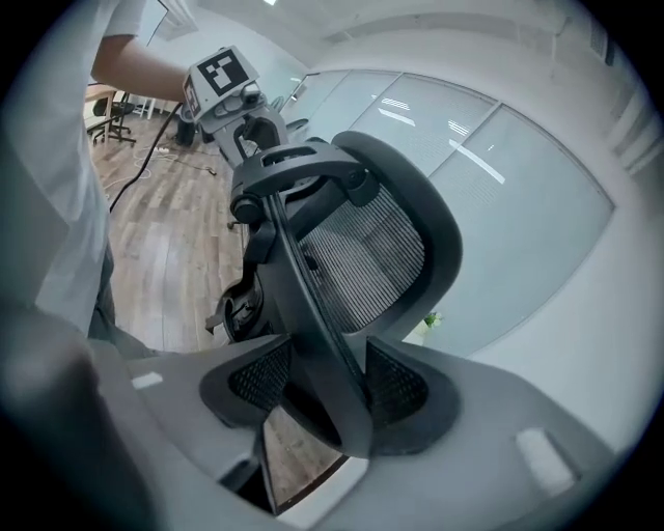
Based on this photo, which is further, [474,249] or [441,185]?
[441,185]

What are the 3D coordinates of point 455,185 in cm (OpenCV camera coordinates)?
(78.1, -47.8, 76.6)

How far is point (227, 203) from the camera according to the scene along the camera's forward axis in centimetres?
154.3

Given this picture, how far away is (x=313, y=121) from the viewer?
5.868ft

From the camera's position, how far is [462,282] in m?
0.739

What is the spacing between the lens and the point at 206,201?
134.5 cm

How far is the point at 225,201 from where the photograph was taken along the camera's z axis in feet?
5.070

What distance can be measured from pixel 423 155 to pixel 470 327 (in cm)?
115.7

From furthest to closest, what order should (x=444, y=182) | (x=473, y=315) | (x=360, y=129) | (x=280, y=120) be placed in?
(x=360, y=129) → (x=444, y=182) → (x=473, y=315) → (x=280, y=120)

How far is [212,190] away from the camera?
150.3cm

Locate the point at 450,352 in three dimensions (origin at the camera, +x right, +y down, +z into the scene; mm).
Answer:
(715, 534, 723)

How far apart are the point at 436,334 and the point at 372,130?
5.635 feet

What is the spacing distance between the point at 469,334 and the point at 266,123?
1191 millimetres

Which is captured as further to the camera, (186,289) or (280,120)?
(186,289)

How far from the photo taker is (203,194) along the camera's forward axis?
1372 mm

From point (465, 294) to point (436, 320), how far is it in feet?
0.815

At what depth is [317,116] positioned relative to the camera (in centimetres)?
174.2
